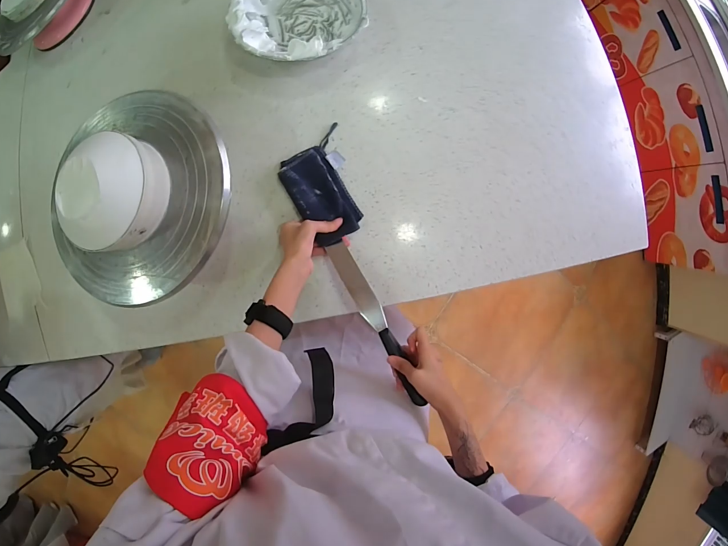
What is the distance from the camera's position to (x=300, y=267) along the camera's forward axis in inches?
17.77

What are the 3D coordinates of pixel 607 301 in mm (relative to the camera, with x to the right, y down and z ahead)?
(1312, 141, 1538)

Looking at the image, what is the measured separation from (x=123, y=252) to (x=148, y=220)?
0.255 feet

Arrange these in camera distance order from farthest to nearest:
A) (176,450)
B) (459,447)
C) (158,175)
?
(459,447) > (158,175) > (176,450)

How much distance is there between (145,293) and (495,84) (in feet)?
2.227

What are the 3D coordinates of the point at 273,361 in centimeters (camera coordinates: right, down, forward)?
(-9.1, 9.0, 33.9)

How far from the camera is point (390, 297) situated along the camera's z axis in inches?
22.36

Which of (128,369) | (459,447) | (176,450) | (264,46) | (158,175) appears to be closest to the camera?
(176,450)

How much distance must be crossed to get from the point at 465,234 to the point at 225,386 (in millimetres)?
436

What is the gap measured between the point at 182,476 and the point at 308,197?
411mm

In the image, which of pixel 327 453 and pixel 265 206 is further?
pixel 265 206

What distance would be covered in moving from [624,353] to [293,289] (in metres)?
2.067

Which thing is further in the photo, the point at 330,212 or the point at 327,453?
the point at 330,212

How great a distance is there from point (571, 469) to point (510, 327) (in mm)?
1143

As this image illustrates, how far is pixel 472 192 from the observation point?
566 millimetres

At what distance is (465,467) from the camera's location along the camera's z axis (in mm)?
391

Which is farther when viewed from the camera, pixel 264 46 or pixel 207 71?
pixel 207 71

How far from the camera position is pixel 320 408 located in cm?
38.9

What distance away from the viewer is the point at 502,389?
4.992 ft

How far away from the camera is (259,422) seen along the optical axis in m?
0.321

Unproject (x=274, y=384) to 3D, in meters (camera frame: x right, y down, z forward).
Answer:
(-0.091, 0.114, 0.337)

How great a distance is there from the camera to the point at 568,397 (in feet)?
5.130

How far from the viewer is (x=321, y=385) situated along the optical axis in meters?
0.418
